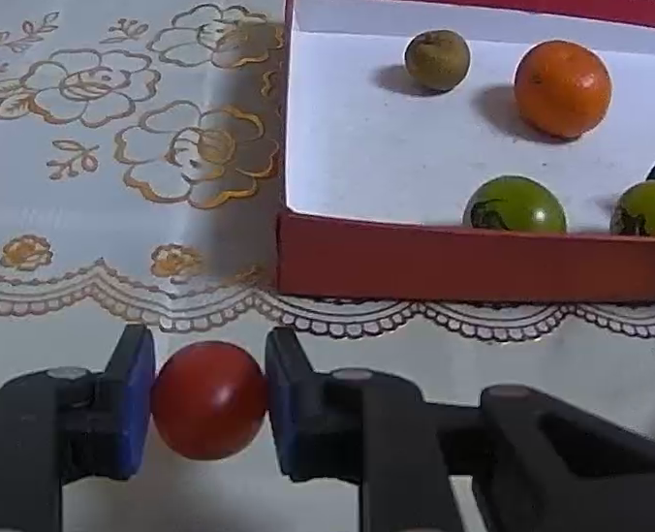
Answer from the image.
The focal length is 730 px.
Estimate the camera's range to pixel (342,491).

Depth: 18.1 centimetres.

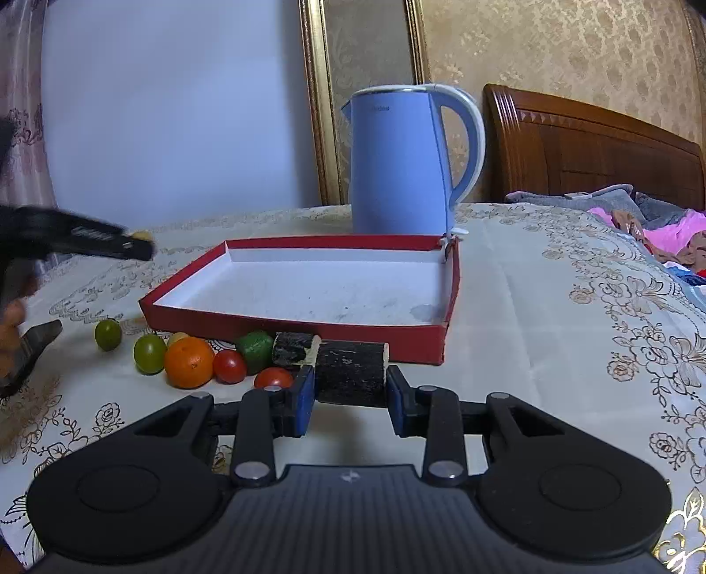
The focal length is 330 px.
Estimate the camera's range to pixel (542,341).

Depth: 24.3 centimetres.

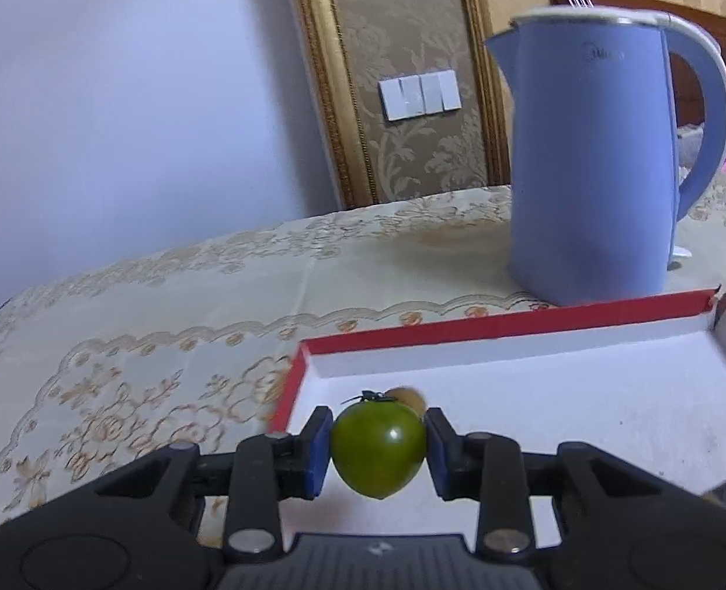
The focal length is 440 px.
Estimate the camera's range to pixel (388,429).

Depth: 13.0 centimetres.

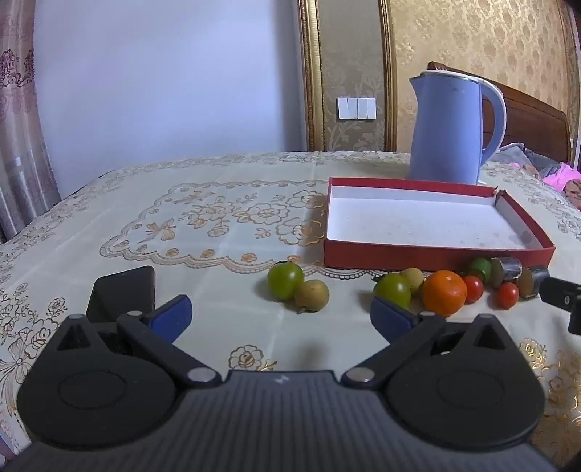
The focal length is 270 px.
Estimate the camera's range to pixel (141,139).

Depth: 100.5 centimetres.

